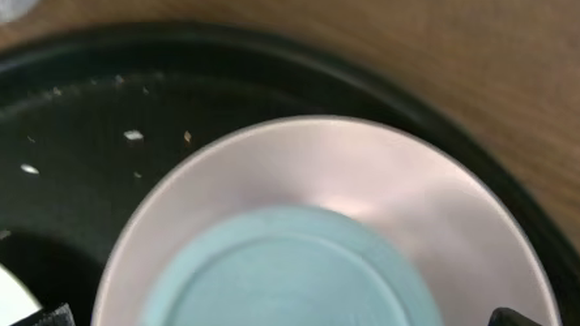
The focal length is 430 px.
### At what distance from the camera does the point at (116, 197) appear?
roughly 17.9 cm

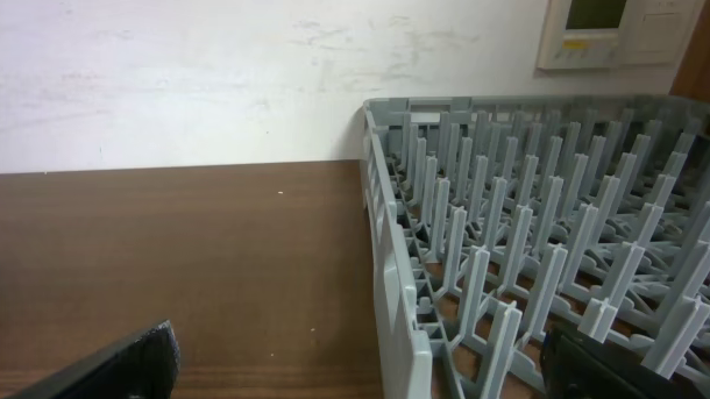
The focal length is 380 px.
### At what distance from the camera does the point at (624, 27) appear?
roughly 55.9 cm

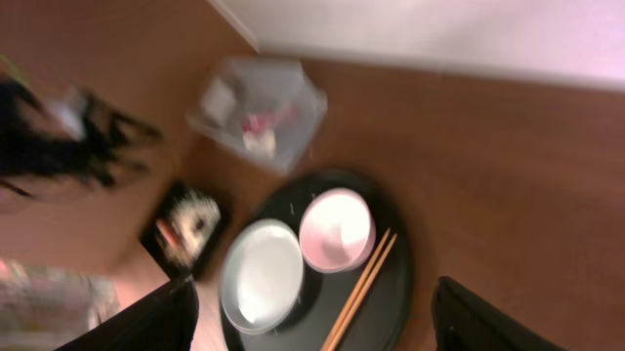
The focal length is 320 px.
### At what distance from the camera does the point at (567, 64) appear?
roughly 39.9 cm

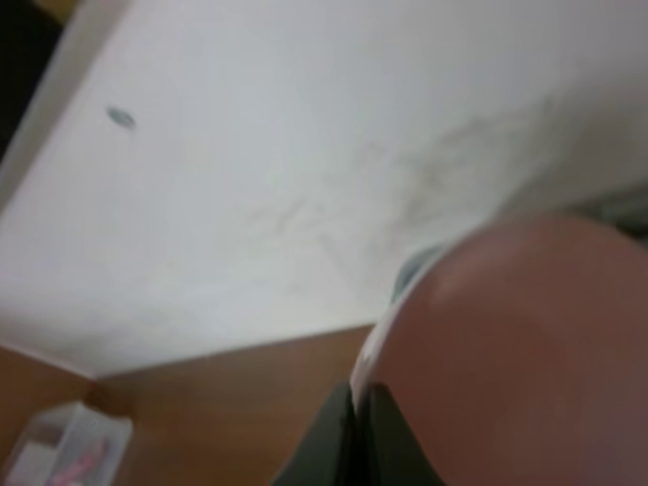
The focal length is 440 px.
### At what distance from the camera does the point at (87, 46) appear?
roughly 29.0 cm

